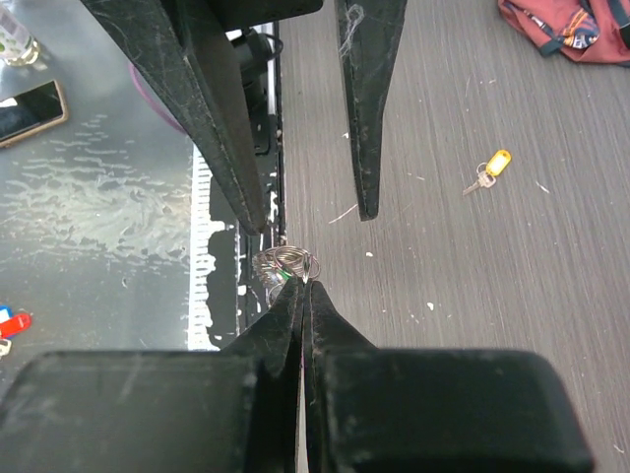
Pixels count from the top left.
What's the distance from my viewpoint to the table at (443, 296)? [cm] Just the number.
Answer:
51.8
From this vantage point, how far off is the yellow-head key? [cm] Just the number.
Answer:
55.7
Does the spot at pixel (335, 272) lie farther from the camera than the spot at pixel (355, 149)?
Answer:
Yes
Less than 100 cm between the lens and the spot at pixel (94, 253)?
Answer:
Yes
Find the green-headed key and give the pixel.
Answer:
Green-headed key not found
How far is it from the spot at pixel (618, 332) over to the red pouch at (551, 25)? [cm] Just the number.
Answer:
45.5
